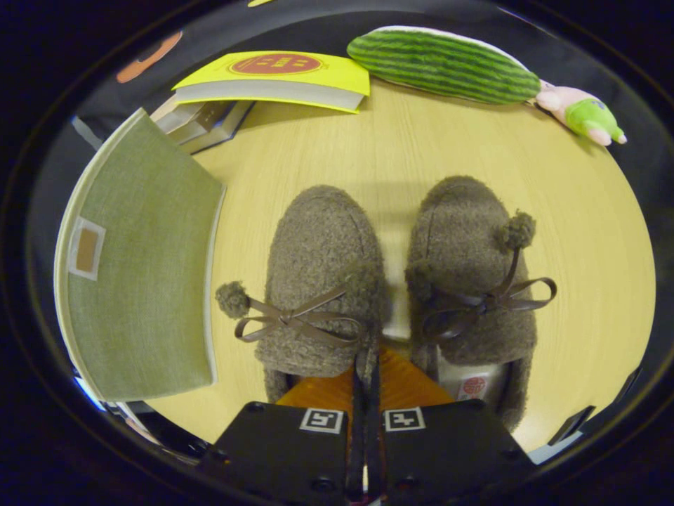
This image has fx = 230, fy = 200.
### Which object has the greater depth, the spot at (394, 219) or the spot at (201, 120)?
The spot at (201, 120).

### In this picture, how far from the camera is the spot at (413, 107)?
241 millimetres.

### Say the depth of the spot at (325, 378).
102 millimetres.

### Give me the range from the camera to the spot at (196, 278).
192 millimetres.

